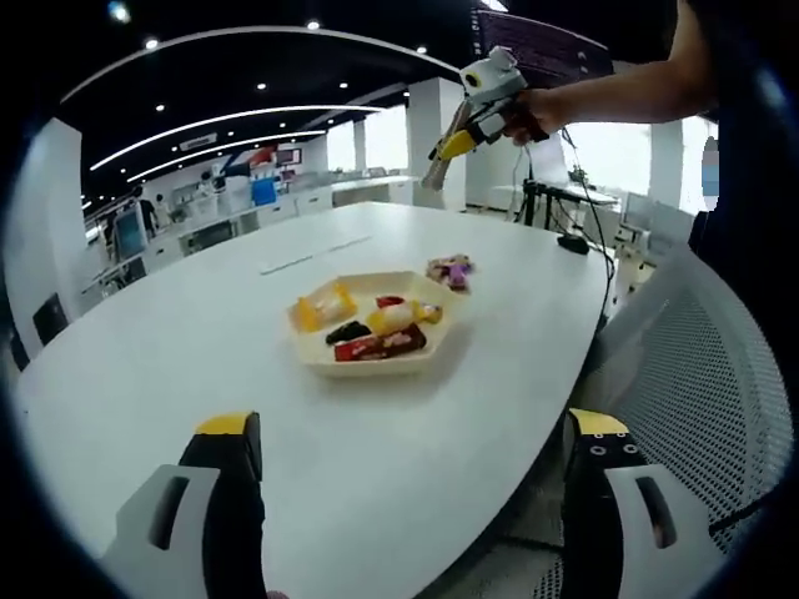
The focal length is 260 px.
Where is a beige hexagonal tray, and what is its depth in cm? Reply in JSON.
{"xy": [412, 286], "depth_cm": 38.9}
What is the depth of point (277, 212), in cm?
214.8
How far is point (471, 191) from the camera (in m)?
4.524
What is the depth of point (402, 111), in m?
4.452
